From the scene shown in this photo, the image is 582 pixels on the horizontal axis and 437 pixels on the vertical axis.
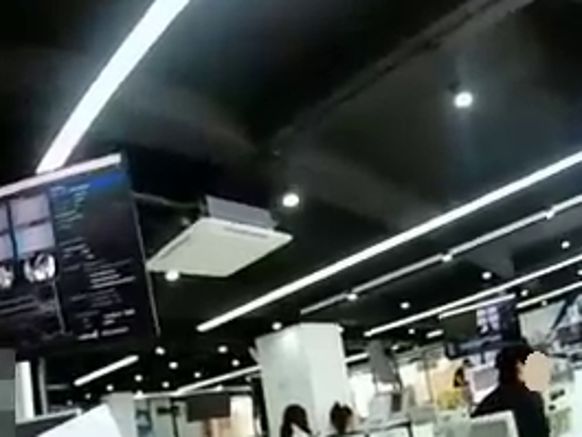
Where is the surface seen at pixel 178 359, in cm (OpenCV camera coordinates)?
(-130.1, 164.9, 513.1)

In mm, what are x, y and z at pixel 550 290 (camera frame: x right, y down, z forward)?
(3848, 751, 5965)

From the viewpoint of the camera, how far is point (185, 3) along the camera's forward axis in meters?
1.63

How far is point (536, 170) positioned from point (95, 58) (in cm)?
361.5

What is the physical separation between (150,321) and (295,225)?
139.53 inches

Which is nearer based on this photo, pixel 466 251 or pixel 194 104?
pixel 194 104

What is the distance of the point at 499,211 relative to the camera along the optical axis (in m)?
5.01

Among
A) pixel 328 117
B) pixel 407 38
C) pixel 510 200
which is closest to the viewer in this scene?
pixel 407 38

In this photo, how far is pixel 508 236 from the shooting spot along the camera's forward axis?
5555 mm

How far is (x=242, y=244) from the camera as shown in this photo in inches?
147.02

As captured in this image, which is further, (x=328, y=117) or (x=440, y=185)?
(x=440, y=185)

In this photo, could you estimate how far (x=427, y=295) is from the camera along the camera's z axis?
21.215ft

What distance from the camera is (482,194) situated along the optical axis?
4246 mm

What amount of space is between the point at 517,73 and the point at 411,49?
0.97 m

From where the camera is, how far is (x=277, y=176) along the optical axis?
11.782 feet

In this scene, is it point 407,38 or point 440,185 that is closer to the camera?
point 407,38

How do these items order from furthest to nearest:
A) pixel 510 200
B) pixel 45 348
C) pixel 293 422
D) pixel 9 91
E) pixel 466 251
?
pixel 466 251, pixel 510 200, pixel 293 422, pixel 9 91, pixel 45 348

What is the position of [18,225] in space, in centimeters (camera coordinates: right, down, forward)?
(-50.5, -0.7, 76.6)

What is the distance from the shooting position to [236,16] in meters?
2.25

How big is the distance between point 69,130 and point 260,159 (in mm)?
1524

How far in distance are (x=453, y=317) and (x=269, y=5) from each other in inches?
92.76

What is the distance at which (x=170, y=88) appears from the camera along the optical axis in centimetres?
255.2

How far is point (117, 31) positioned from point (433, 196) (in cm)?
322.8
